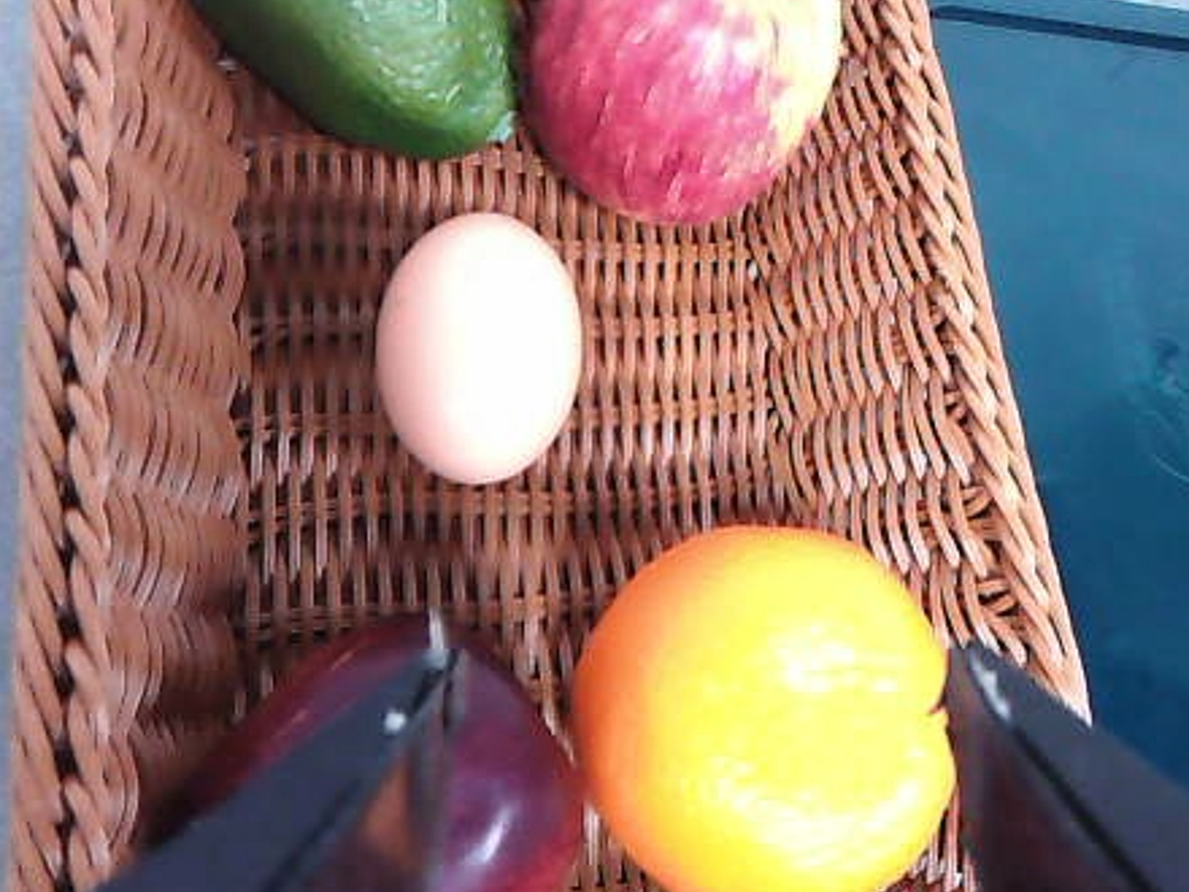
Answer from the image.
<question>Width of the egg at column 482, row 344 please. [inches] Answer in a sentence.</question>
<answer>A gripper closing on the egg at column 482, row 344 needs an opening of about 1.7 in.</answer>
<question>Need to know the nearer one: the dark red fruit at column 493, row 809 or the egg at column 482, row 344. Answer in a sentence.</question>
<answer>Comparing the dark red fruit at column 493, row 809 and the egg at column 482, row 344, the smaller distance from the camera belongs to the dark red fruit.</answer>
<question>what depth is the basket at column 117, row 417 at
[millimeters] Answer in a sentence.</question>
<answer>The estimated depth of the basket at column 117, row 417 from the camera is 212 mm.</answer>
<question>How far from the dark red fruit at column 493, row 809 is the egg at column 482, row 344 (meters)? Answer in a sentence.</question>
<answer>The real-world distance between the egg at column 482, row 344 and the dark red fruit at column 493, row 809 is approximately 0.092 m.</answer>
